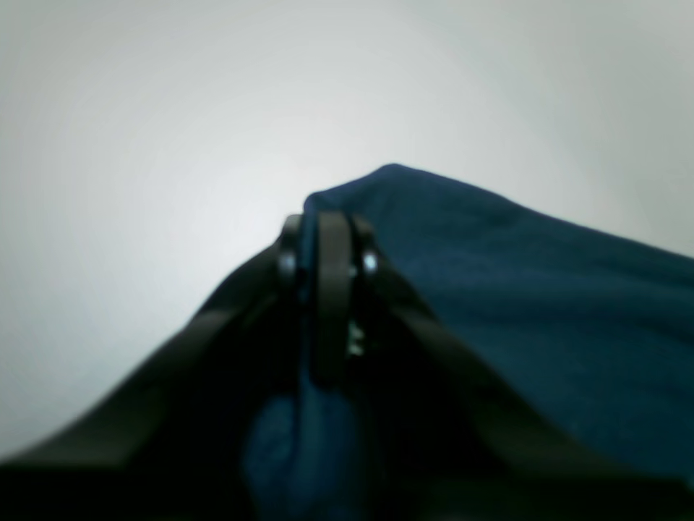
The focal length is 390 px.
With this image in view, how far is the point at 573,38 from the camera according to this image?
203 millimetres

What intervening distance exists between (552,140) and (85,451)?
0.695 feet

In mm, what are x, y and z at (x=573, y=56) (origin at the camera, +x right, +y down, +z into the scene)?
(110, -100, 201)

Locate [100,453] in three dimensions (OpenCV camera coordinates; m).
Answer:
(-0.031, 0.024, 0.046)

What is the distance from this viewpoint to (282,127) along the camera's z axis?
174 millimetres

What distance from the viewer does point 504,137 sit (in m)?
0.190

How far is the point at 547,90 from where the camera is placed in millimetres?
197

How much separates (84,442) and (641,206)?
0.756 feet

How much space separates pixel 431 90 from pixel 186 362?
0.173m

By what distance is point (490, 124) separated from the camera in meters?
0.191

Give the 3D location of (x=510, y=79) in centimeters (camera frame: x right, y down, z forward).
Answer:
(7.8, -8.7, 19.6)

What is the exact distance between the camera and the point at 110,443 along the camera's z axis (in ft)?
0.155

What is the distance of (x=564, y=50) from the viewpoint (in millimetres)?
201

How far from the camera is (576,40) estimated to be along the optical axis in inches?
7.98

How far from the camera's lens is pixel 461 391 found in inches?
2.49

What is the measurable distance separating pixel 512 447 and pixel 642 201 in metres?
0.190
